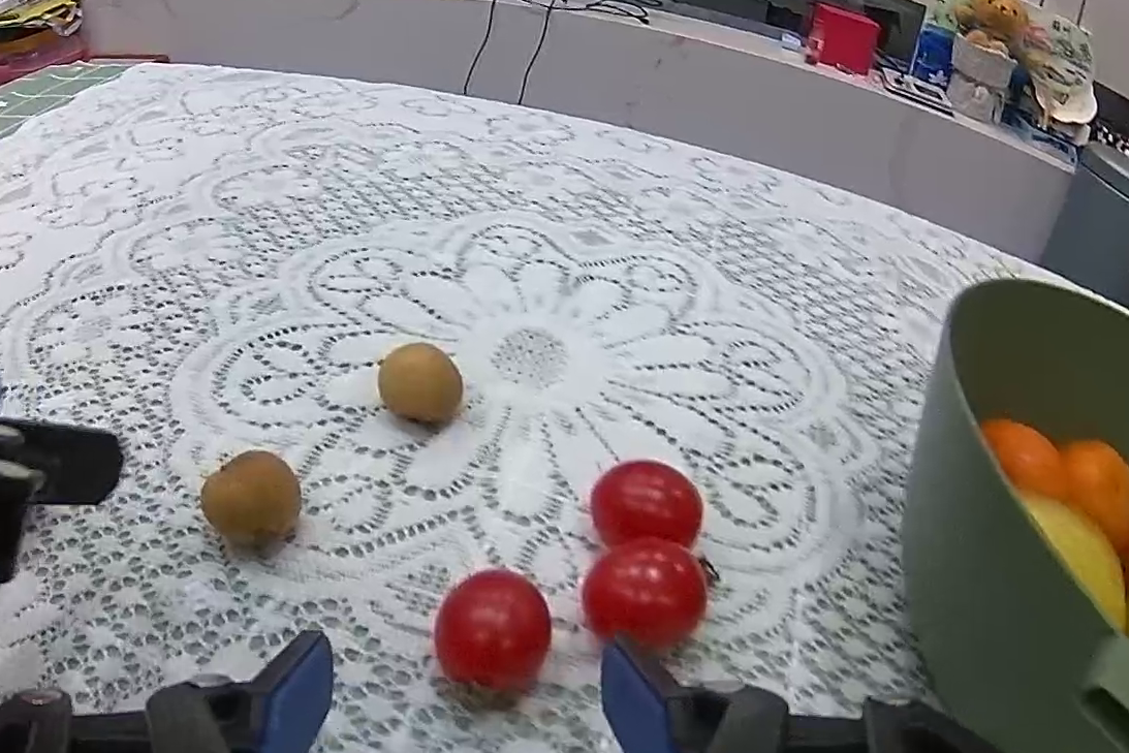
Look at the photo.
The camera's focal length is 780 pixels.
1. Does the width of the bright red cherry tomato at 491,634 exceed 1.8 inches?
no
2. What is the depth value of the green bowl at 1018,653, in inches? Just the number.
5.2
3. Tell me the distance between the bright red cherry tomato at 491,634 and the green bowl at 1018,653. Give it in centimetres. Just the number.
12.1
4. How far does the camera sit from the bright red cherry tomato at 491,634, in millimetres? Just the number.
174
